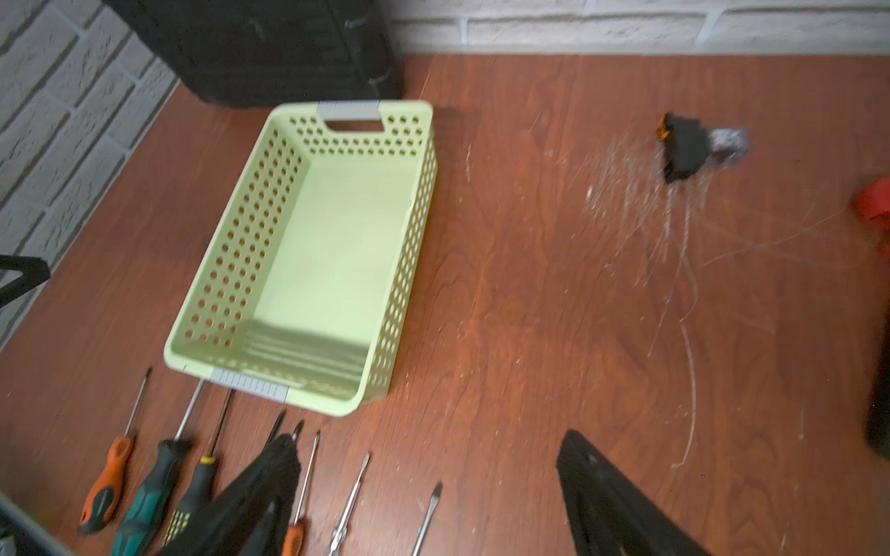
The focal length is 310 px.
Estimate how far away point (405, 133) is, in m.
0.364
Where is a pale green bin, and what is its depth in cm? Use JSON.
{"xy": [292, 317], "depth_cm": 37.2}
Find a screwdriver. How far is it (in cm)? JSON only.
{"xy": [103, 496], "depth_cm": 33.5}
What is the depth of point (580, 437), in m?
0.089
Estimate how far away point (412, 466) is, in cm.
29.1
